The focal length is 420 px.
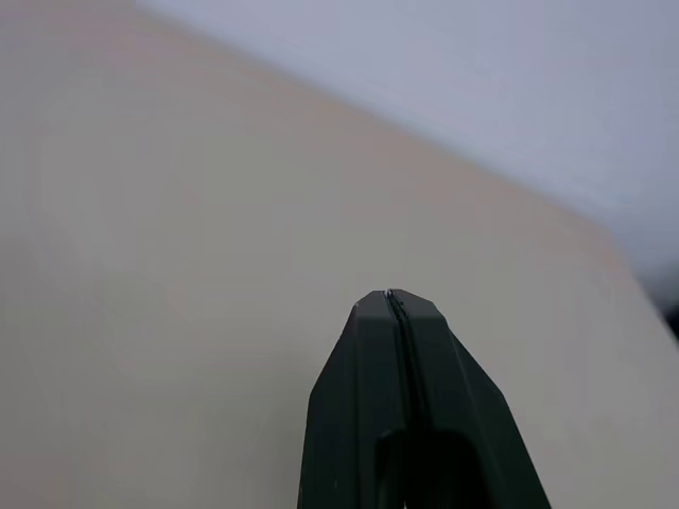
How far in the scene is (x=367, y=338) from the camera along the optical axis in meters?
0.071

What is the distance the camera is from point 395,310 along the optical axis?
81mm

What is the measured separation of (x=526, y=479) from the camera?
0.056 metres

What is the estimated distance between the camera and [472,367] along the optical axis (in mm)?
69

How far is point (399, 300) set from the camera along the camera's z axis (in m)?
0.083

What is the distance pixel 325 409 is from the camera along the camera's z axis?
62 mm

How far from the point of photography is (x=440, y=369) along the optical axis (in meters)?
0.065
